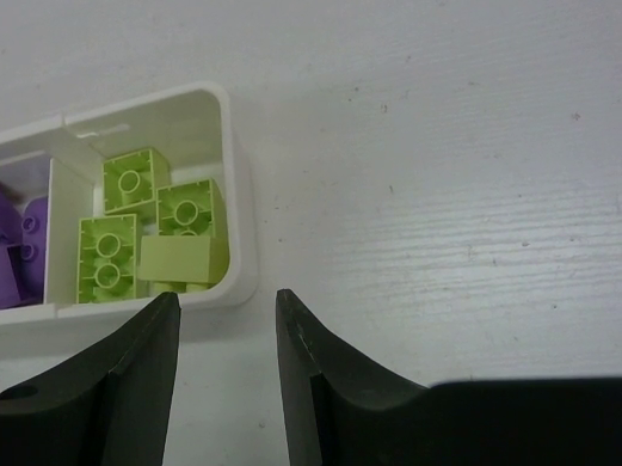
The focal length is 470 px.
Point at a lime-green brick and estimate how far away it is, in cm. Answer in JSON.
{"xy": [134, 176], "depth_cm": 25.3}
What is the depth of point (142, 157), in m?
0.254
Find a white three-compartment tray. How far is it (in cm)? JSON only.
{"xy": [51, 158], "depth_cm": 25.1}
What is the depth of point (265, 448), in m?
0.221
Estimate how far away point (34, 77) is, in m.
0.330
